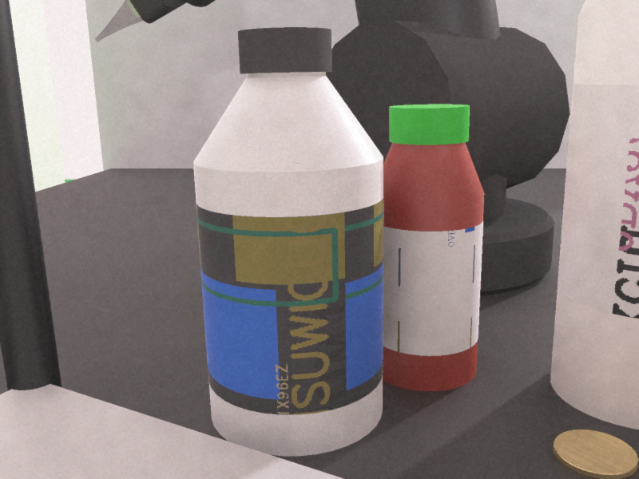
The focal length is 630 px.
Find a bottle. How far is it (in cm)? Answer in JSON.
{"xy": [291, 254], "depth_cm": 18.8}
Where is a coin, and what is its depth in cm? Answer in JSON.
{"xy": [595, 454], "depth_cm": 19.9}
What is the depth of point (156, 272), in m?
0.404
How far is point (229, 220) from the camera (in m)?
0.190
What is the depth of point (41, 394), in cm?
22.5
